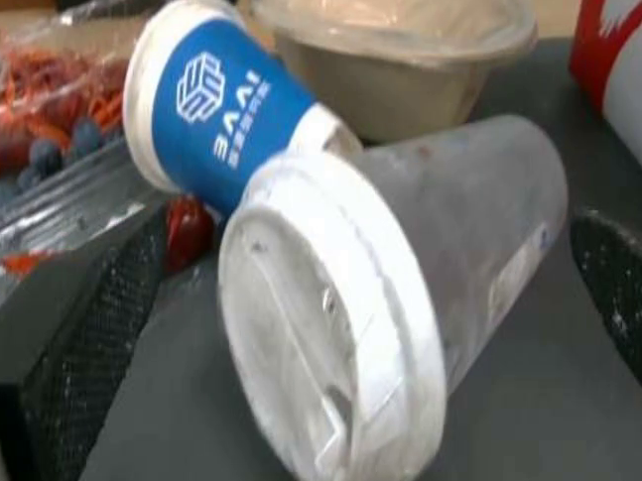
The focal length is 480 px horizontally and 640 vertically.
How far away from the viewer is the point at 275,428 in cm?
16.4

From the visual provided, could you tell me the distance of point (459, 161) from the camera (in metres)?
0.18

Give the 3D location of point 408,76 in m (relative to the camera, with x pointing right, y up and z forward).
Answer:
(0.054, 0.076, 0.290)

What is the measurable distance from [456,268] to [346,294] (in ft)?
0.14

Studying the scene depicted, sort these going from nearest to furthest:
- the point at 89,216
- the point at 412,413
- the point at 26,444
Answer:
the point at 26,444, the point at 412,413, the point at 89,216

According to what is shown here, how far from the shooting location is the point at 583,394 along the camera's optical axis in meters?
0.20

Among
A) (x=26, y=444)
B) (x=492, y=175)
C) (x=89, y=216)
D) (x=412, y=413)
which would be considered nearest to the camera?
(x=26, y=444)

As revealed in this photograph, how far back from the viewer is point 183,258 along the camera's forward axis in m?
0.27

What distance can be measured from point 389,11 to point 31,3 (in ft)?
1.77

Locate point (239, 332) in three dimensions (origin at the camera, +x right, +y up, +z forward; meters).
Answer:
(-0.029, -0.024, 0.171)

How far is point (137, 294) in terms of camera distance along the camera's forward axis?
0.348 ft

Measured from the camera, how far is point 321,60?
0.31 metres

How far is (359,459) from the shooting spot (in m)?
0.13

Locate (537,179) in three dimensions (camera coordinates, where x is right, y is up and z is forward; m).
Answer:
(0.098, 0.021, 0.215)

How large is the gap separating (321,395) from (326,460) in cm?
1.3

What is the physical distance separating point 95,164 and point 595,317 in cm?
29.4

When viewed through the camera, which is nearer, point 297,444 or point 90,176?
point 297,444

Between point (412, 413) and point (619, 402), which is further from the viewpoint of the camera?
point (619, 402)

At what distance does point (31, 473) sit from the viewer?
0.08 meters

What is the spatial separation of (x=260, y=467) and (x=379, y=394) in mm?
83

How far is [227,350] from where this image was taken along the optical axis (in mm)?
232

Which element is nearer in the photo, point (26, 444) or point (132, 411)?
point (26, 444)

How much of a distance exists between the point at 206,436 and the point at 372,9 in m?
0.31
